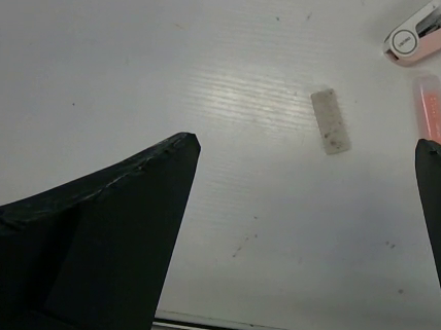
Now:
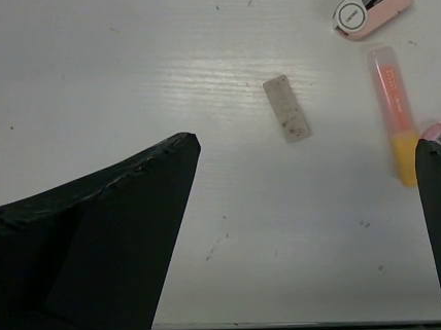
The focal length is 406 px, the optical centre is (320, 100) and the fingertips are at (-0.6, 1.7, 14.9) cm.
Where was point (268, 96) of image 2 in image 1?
[314, 107]
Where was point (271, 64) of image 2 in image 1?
[321, 77]
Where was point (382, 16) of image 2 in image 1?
[433, 46]
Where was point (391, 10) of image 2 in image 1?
out of view
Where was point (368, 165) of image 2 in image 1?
[401, 186]
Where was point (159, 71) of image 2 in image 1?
[214, 70]
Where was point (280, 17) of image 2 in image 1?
[335, 35]
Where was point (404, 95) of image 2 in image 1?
out of view
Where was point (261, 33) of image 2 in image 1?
[315, 47]
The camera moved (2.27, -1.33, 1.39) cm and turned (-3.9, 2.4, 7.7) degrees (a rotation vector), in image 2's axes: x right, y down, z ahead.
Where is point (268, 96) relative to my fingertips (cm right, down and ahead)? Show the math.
Match in image 1: (314, 107)
Lens distortion: small
With the camera's turn undone = (314, 107) rotated by (3.9, -2.4, -7.7) degrees = (296, 81)
Disparity in x = 296 - 268 = 28 px
Pixels from centre = 296 - 320 = -24 px
Depth = (focal length * move right - pixels from centre * move ahead) / disparity = (406 * 2.27 - (-24) * 1.39) / 28 = (921.62 - (-33.36)) / 28 = 954.98 / 28 = 34.1 cm
Right of the camera = (x - centre x) * depth / focal length = (268 - 320) * 34.1 / 406 = -4.4 cm
Down from the camera = (y - centre y) * depth / focal length = (96 - 100) * 34.1 / 406 = -0.3 cm
From the fingertips = (right, down, depth) - fingertips = (-4.4, -0.3, 34.1) - (-0.6, 1.7, 14.9) = (-3.8, -2.0, 19.2) cm
Between the fingers? no
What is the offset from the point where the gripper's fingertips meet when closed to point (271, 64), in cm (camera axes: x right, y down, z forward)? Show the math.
Match in image 1: (321, 77)
Lens distortion: small
With the camera's turn undone = (321, 77) rotated by (3.9, -2.4, -7.7) degrees = (299, 50)
Disparity in x = 299 - 271 = 28 px
Pixels from centre = 299 - 320 = -21 px
Depth = (focal length * move right - pixels from centre * move ahead) / disparity = (406 * 2.27 - (-21) * 1.39) / 28 = (921.62 - (-29.19)) / 28 = 950.81 / 28 = 34.0 cm
Right of the camera = (x - centre x) * depth / focal length = (271 - 320) * 34.0 / 406 = -4.1 cm
Down from the camera = (y - centre y) * depth / focal length = (64 - 100) * 34.0 / 406 = -3.0 cm
From the fingertips = (right, down, depth) - fingertips = (-4.1, -3.0, 34.0) - (-0.6, 1.7, 14.9) = (-3.5, -4.7, 19.1) cm
Between the fingers? no
